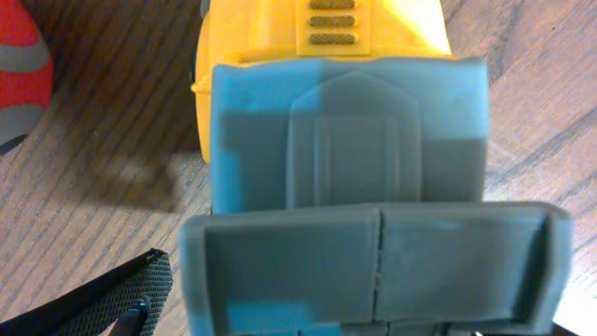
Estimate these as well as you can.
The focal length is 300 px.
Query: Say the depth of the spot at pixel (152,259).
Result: It's 0.089 metres away.
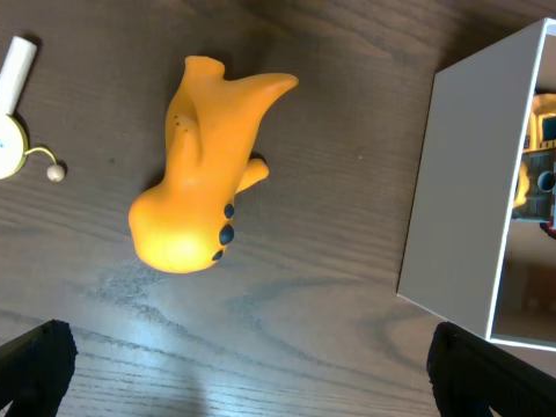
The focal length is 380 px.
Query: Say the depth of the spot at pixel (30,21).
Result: It's 0.254 metres away.
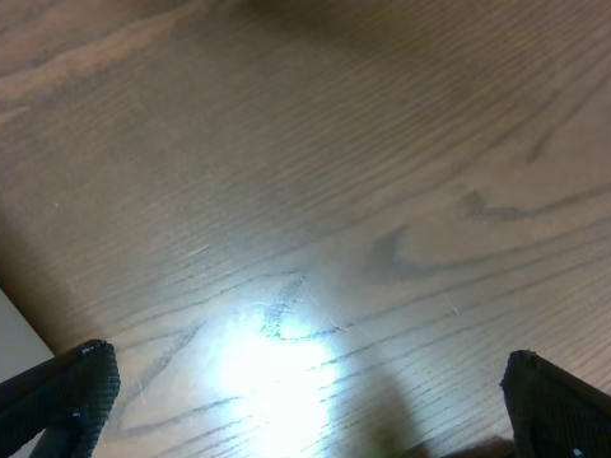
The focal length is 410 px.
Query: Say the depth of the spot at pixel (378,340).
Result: It's 0.305 metres away.
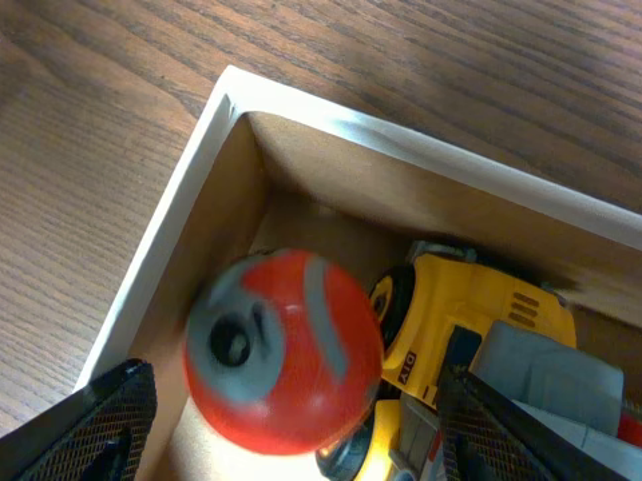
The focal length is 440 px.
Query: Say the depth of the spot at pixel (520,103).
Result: It's 0.193 metres away.
